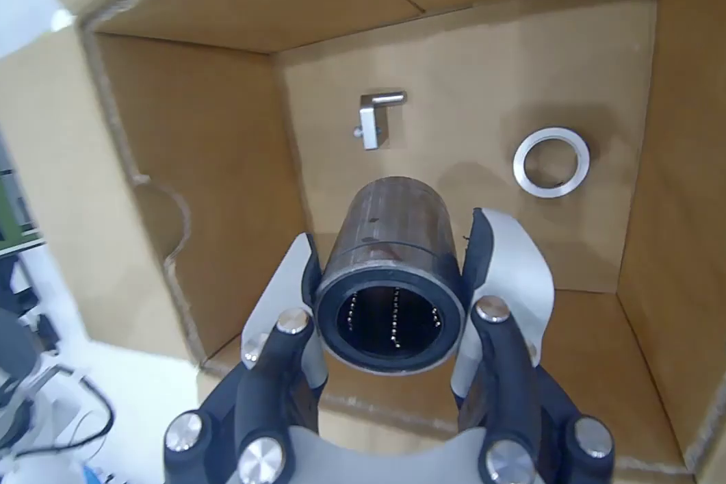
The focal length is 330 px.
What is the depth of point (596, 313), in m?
0.235
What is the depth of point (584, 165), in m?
0.218
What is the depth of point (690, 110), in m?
0.147
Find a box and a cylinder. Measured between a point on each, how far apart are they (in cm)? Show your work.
Box: at (179, 134), depth ≈ 21.1 cm
Cylinder: at (389, 304), depth ≈ 12.2 cm
Offset across the image ≈ 17.0 cm
Depth offset = 21.1 - 12.2 = 8.9 cm
Distance = √(offset across the image² + depth offset²) = √(17.0² + 8.9²) = 19.2 cm
